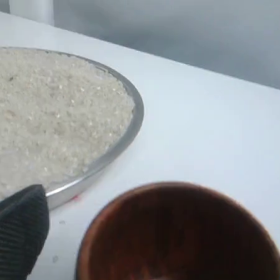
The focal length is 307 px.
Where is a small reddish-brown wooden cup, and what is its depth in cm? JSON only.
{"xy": [180, 243], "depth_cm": 13.7}
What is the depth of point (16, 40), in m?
0.44
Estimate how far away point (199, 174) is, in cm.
25.4
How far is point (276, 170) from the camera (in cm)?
27.2
